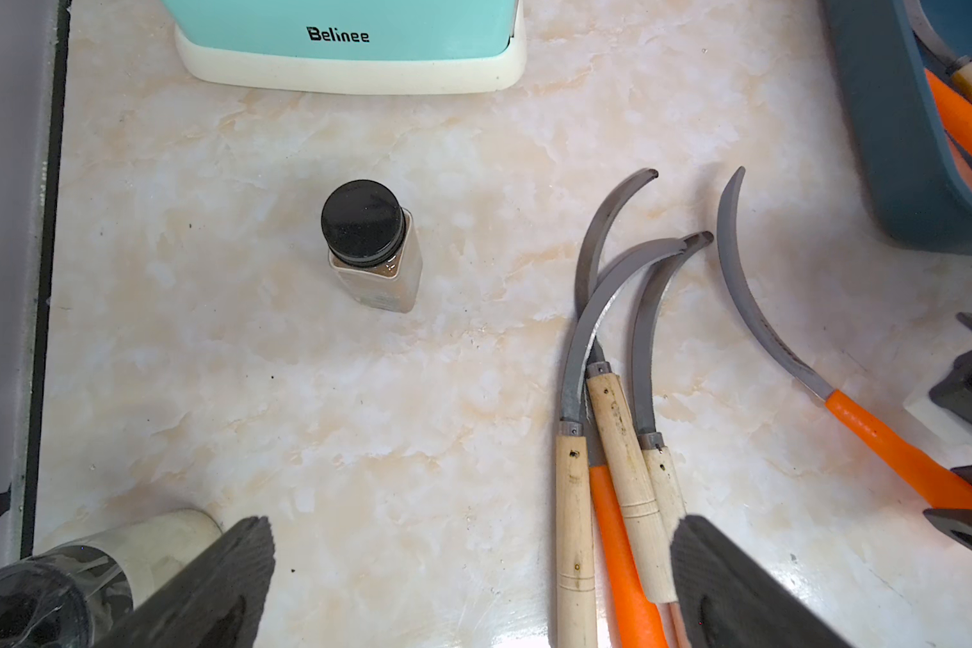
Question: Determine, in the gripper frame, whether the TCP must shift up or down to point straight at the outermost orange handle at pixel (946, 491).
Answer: Down

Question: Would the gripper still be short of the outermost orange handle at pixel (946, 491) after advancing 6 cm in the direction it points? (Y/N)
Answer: Y

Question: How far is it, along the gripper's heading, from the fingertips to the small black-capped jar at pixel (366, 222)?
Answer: About 15.2 cm

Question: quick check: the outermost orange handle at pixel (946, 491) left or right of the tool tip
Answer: Right

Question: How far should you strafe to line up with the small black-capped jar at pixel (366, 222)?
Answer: Left by 5.1 cm

